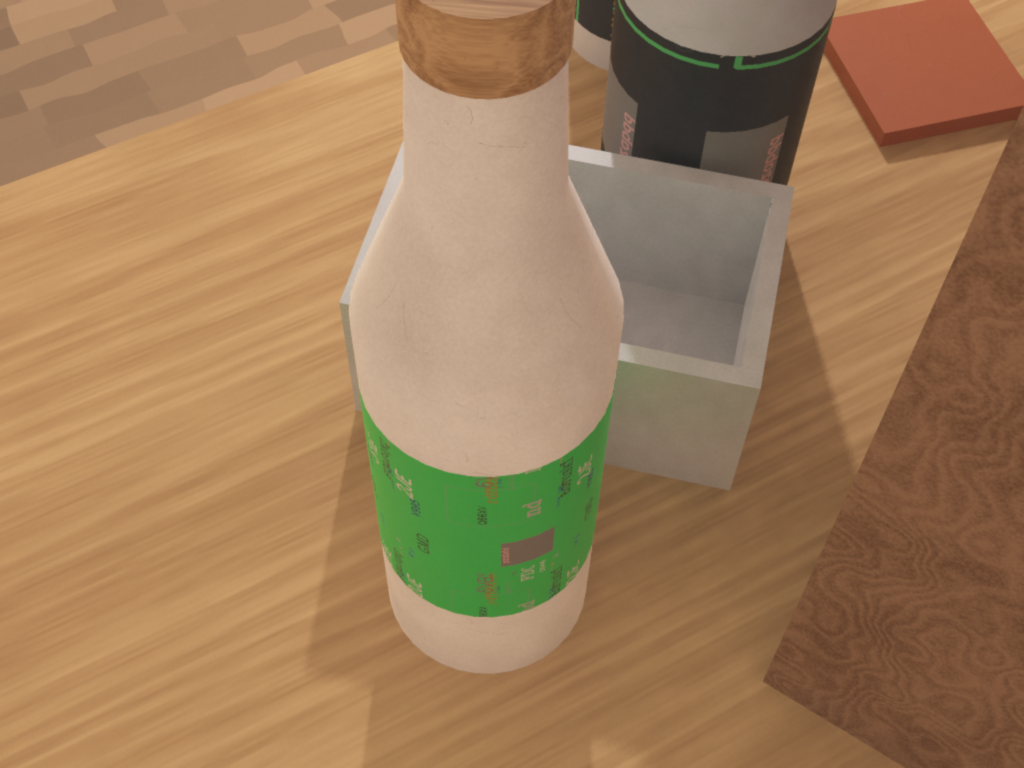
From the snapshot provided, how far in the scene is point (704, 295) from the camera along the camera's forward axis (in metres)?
0.47

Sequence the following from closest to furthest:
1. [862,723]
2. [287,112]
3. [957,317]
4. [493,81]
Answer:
[493,81] < [957,317] < [862,723] < [287,112]

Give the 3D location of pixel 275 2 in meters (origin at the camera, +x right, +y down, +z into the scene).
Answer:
(-0.335, -0.540, 1.907)

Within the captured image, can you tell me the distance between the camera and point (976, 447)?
0.26m

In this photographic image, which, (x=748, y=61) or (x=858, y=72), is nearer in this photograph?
(x=748, y=61)

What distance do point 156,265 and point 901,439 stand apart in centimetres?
29.1

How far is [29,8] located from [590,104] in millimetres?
1600

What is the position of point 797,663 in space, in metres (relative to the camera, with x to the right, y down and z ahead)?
(0.079, 0.077, 0.371)

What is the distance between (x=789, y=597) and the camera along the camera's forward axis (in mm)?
407

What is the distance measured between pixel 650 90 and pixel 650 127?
1.5 centimetres

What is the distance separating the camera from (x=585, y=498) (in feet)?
1.08

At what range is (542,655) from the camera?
0.39 meters

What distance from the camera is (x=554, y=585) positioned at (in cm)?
35.6

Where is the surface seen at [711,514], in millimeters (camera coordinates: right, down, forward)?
(63, 41, 422)

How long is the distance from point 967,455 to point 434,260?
0.11 m

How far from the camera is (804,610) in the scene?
348mm

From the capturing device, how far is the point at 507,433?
0.926 ft

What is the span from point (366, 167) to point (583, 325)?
9.72 inches

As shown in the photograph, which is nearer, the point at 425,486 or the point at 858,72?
the point at 425,486

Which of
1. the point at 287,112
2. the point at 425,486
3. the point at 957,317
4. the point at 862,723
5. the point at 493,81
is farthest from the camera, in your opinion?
the point at 287,112

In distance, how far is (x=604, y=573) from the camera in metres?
0.41

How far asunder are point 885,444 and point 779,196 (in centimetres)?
15.8

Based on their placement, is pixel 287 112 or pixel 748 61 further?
pixel 287 112
